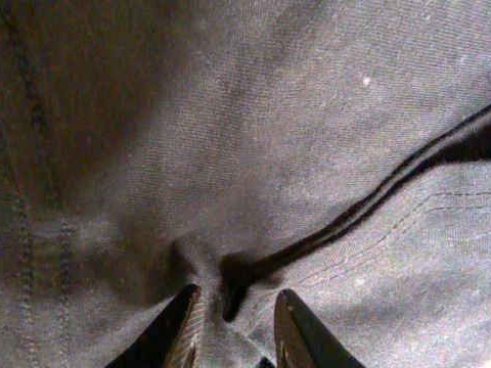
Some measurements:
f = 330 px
Prompt: Shift needed to aim at the dark fabric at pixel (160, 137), excluding any forward motion?
Response: 0.016 metres to the left; 0.050 metres up

